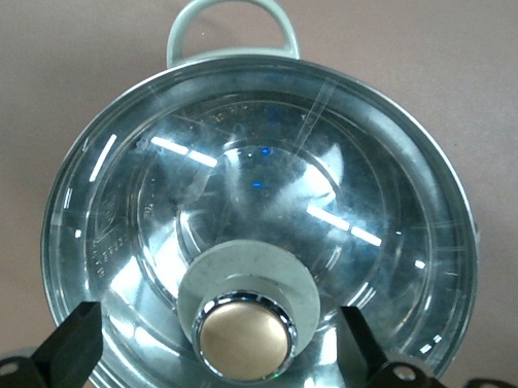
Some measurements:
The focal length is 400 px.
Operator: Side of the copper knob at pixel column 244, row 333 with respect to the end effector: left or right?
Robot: Right
